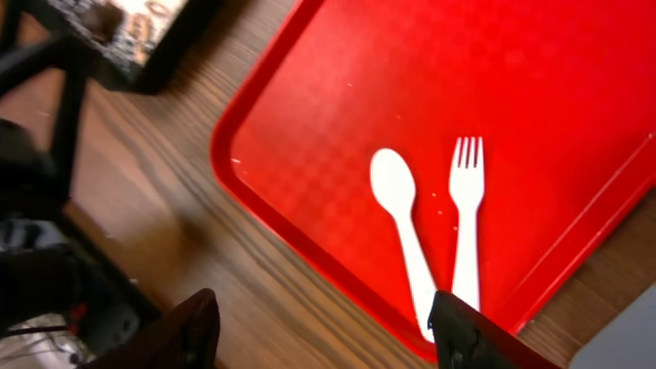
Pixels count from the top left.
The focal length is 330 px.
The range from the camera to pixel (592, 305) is 24.4 centimeters.
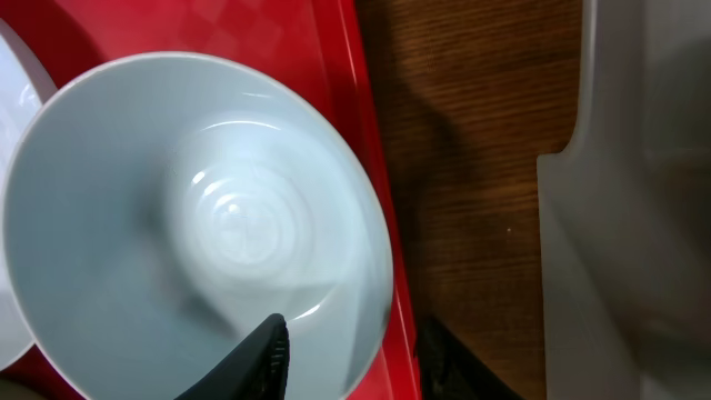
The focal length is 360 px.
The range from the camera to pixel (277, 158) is 13.7 centimeters.
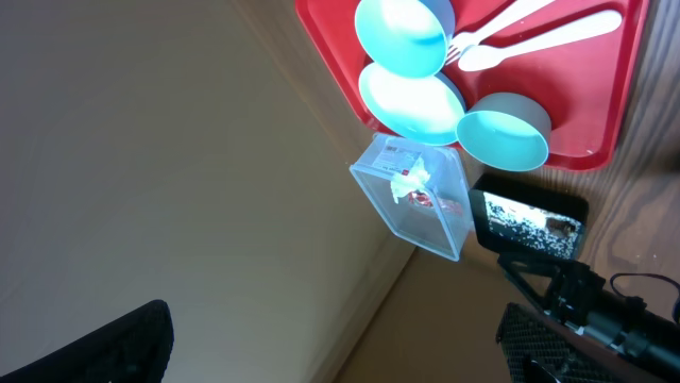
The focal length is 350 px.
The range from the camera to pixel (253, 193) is 74.6 centimeters.
